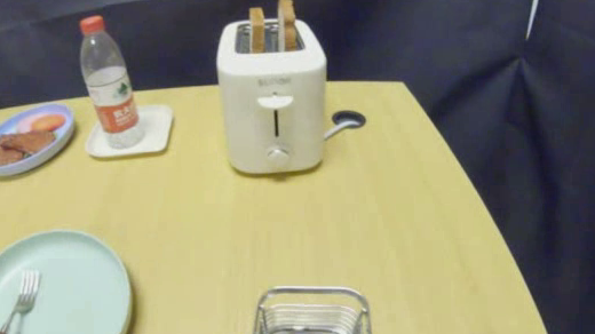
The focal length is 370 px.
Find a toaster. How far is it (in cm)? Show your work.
Location: (270, 54)
Opposite edges: (221, 94), (325, 81)
Size in the image = sqrt((325 - 221)^2 + (94 - 81)^2) = 105 px
True size: about 11.8 cm
Distance = focal length * true size / size in the image = 370 * 11.8 / 105 = 41.6 cm
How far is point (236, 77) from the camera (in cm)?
38.5
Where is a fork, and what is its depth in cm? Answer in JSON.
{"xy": [31, 275], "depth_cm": 33.8}
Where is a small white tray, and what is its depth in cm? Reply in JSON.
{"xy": [158, 114], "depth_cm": 60.3}
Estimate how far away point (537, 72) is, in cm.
68.9
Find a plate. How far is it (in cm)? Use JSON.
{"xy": [21, 120], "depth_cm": 58.1}
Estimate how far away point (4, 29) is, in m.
0.63
